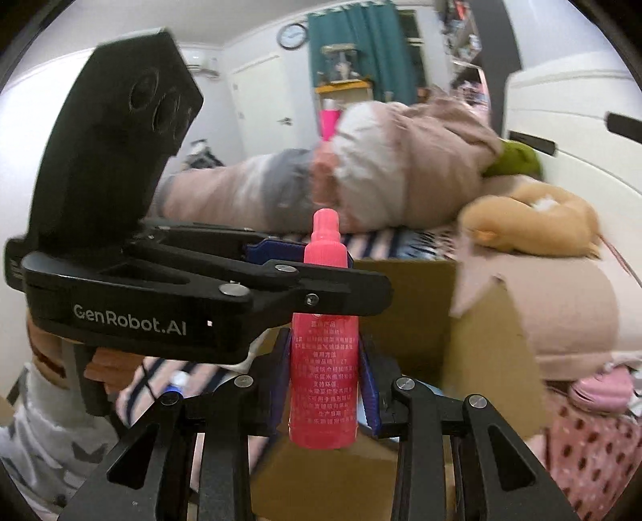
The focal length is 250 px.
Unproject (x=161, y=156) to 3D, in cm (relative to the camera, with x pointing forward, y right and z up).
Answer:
(9.7, -8.1, 6.0)

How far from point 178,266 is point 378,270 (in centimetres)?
18.3

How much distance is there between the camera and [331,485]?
4.87 inches

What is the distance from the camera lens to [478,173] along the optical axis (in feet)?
1.602

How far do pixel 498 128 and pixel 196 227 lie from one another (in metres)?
1.524

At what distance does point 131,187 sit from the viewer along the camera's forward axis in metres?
0.081

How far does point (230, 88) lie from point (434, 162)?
11.816 ft

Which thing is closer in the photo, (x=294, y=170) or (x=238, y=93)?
(x=294, y=170)

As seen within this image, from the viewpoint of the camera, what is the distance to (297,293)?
0.253 ft

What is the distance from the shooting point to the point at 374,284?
96 mm

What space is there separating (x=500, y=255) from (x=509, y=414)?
0.335 m

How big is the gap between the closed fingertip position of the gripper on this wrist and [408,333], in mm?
160

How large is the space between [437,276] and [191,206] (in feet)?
2.509

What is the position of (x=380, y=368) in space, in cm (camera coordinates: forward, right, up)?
(8.7, 2.3, -3.6)

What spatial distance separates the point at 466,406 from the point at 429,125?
62.9cm

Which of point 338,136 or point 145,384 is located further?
point 338,136

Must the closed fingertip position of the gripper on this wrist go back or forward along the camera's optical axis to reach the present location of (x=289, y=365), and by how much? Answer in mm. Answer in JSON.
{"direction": "back", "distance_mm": 25}

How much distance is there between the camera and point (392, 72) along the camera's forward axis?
6.347ft

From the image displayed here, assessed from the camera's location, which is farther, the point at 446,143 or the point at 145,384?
the point at 446,143

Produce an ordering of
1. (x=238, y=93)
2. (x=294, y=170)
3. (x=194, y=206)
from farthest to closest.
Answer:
1. (x=238, y=93)
2. (x=194, y=206)
3. (x=294, y=170)

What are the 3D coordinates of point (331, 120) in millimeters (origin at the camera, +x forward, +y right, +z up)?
(2258, 118, 1627)

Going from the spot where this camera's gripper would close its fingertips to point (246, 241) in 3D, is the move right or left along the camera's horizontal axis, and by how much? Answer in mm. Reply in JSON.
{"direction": "left", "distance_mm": 41}

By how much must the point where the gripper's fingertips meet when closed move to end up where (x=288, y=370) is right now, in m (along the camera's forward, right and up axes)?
(-0.028, -0.015, -0.006)

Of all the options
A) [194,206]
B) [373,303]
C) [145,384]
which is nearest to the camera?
[373,303]

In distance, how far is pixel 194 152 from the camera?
7.052 ft

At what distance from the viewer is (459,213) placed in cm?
58.3

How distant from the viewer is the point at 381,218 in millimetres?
623
